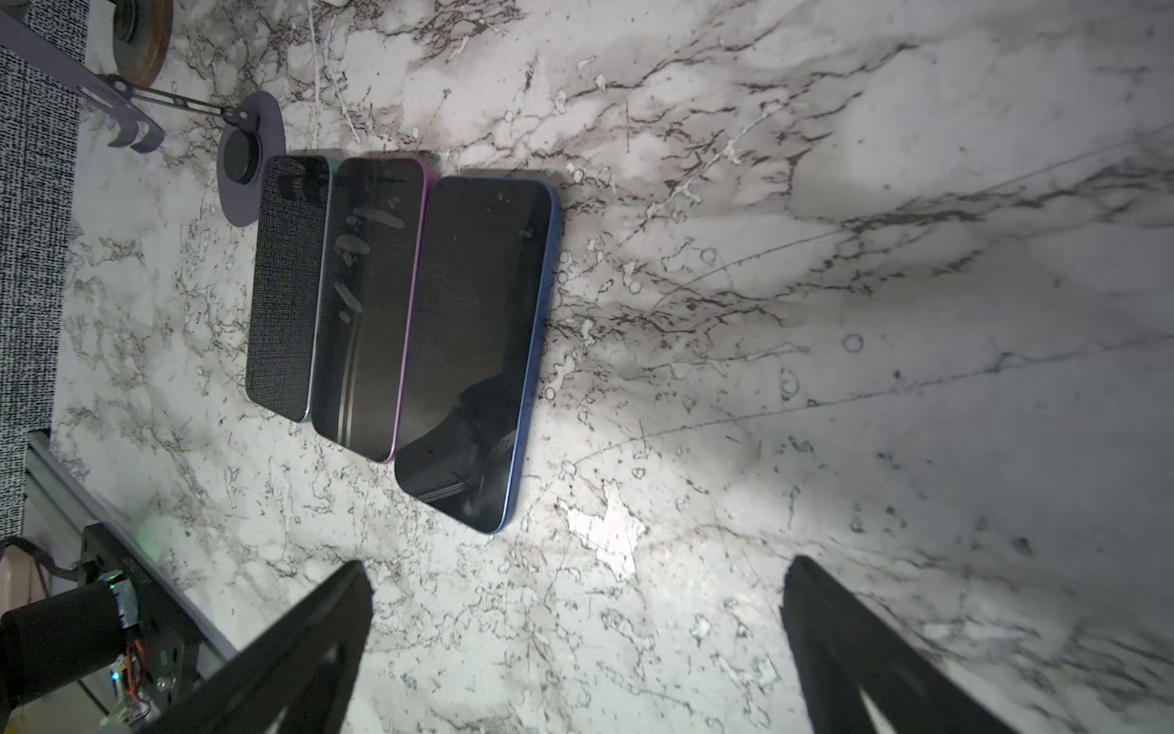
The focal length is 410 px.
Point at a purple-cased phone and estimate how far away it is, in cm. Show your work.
Location: (381, 187)
Edge pixels: (344, 446), (389, 157)
Size in pixels = sqrt((389 - 344)^2 + (446 - 157)^2) = 292 px
Physical size ≈ 14.6 cm
Distance = focal length * physical size / size in pixels = 410 * 14.6 / 292 = 20.5 cm
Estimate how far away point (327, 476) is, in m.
0.244
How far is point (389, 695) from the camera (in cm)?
21.9
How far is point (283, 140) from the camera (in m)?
0.267
